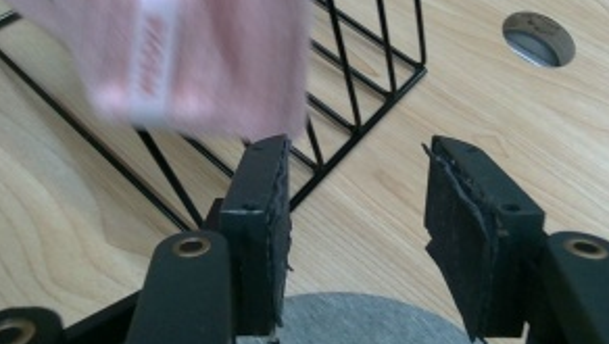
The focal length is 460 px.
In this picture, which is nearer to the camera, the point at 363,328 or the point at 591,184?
the point at 363,328

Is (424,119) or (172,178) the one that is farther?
(424,119)

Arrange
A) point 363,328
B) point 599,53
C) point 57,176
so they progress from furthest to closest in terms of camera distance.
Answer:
point 599,53 → point 57,176 → point 363,328

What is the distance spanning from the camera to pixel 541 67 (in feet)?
0.903

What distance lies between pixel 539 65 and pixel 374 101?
0.116 meters

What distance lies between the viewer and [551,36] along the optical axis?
28.9cm

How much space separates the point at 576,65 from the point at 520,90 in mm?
51

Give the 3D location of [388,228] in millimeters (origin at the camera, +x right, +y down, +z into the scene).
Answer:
(40, 26, 216)

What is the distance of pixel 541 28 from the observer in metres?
0.292

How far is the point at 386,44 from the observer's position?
9.12 inches

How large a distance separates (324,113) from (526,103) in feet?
0.401

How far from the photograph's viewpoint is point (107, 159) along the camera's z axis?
0.711 ft

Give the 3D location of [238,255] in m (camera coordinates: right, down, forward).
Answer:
(-0.011, 0.013, 0.074)

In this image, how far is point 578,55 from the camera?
0.930ft

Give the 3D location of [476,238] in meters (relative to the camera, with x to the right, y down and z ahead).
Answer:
(0.030, 0.011, 0.078)

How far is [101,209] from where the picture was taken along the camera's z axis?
207 mm

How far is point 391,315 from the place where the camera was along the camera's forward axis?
0.191 m

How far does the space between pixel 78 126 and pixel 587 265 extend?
0.222 meters

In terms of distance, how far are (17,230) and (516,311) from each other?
0.656ft

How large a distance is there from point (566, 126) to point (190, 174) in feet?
0.691

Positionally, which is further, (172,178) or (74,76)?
(74,76)

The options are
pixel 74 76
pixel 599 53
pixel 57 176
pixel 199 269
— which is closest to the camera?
pixel 199 269

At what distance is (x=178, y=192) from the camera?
20.1 centimetres
